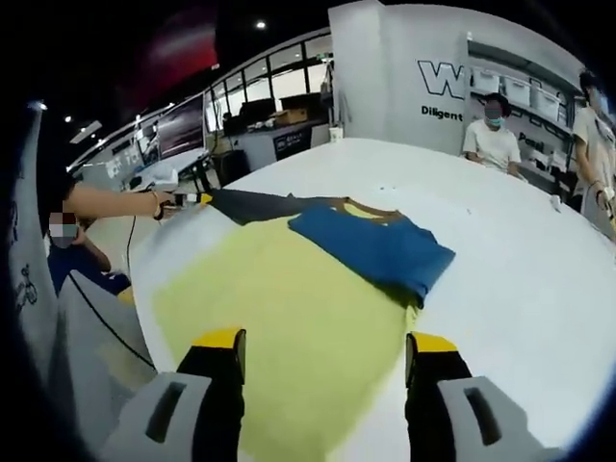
Farther one, point (168, 188) or point (441, 197)?
Point (441, 197) is further away.
whats closer to the camera point (244, 389) or point (482, 166)
Point (244, 389), it seems.
Given point (261, 259) and point (170, 193), return the one farther from the camera.
Farther: point (170, 193)
Point (302, 359) — depth?
19.6 centimetres, roughly.
Estimate how far point (168, 188) lies from point (482, 166) in the physical scene.
It comes to 121.0 centimetres.
Calculate the distance from point (441, 197) to point (170, 193).
About 69.4 centimetres.
So how far is point (302, 359) from point (261, 259)?
Approximately 18.5 centimetres.
